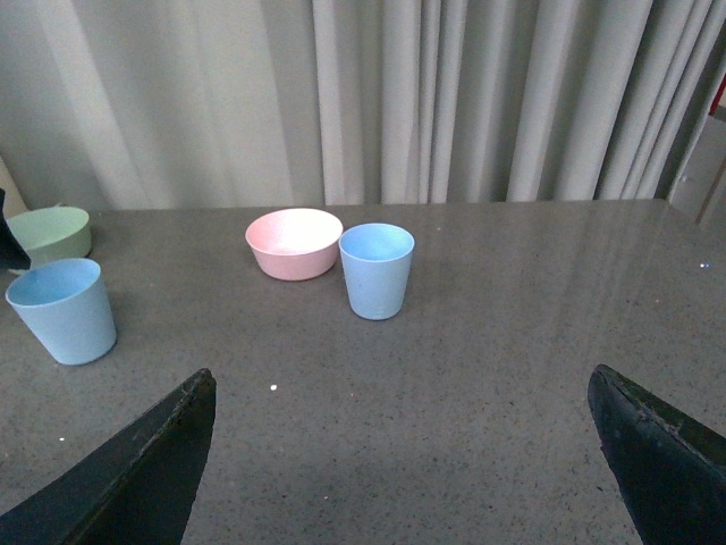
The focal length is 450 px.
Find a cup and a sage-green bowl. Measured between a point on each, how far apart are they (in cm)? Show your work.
Cup: at (377, 250), depth ≈ 50.0 cm
Sage-green bowl: at (43, 232), depth ≈ 62.0 cm
Gap in the image plane ≈ 45.9 cm
Depth gap = 62.0 - 50.0 = 12.0 cm
Total distance = sqrt(gap in the image plane^2 + depth gap^2) = sqrt(45.9^2 + 12.0^2) = 47.4 cm
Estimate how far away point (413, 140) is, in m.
0.66
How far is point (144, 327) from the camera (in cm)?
47.7
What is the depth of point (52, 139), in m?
0.68
